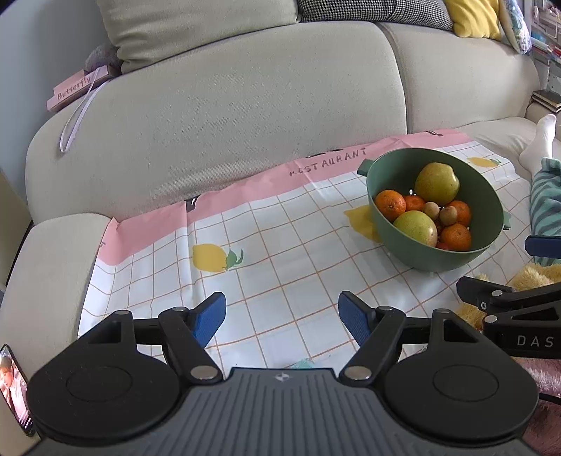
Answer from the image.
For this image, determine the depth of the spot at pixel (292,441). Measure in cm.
4.0 centimetres.
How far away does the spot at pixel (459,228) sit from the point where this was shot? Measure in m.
0.290 metres.
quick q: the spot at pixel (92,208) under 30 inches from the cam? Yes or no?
Yes.
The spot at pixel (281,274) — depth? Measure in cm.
33.5 centimetres.
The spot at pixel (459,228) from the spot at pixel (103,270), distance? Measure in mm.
570 millimetres.
